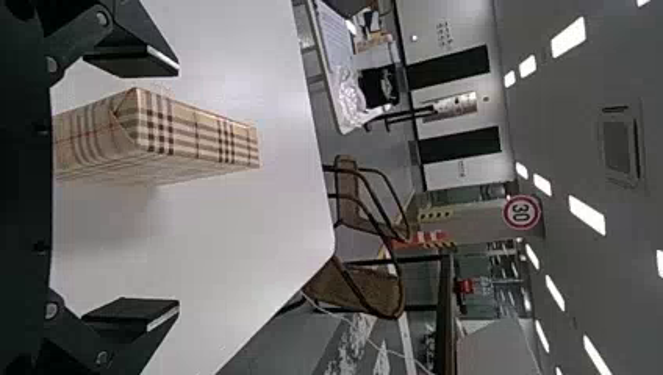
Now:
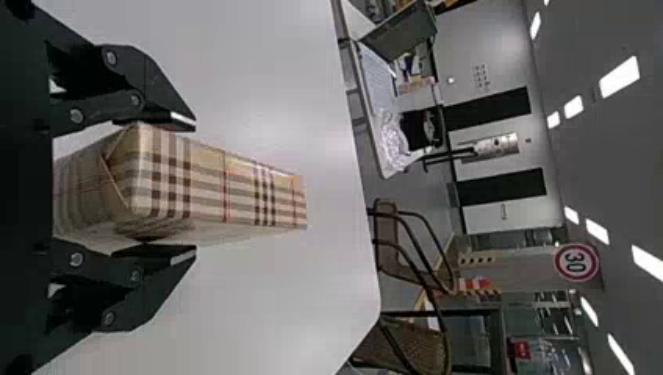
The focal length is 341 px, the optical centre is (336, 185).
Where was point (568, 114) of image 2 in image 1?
[523, 74]
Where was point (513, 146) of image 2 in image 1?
[472, 104]
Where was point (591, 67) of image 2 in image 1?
[544, 27]
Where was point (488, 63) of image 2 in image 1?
[451, 20]
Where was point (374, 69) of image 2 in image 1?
[332, 26]
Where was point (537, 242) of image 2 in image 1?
[491, 197]
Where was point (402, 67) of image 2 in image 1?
[361, 24]
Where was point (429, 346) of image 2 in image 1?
[385, 287]
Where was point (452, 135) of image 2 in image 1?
[414, 93]
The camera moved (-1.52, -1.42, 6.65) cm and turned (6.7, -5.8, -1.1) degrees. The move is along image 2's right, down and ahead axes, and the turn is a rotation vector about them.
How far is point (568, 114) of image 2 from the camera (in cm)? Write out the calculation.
Same point in image 1: (523, 74)
Lens distortion: small
Without the rotation = (523, 74) rotated by (-6.7, 5.8, 1.1) degrees = (566, 115)
Disparity in x = 566 - 568 = -2 px, too small to triangulate
Depth ≈ 667.6 cm
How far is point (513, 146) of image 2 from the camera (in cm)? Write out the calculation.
Same point in image 1: (472, 104)
Lens distortion: small
Without the rotation = (472, 104) rotated by (-6.7, 5.8, 1.1) degrees = (512, 145)
Disparity in x = 512 - 513 = -1 px, too small to triangulate
Depth ≈ 931.2 cm
